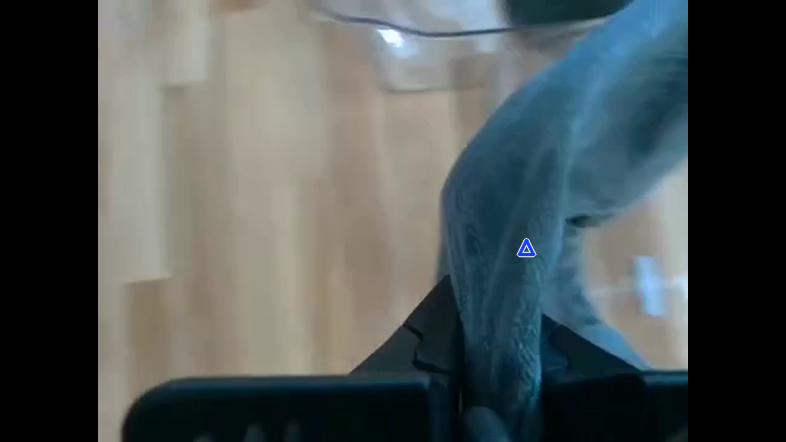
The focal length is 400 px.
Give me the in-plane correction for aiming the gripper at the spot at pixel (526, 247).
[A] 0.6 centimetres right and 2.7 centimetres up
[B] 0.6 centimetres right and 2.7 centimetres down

A

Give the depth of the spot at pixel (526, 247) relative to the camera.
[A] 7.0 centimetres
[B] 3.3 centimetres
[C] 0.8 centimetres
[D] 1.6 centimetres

A

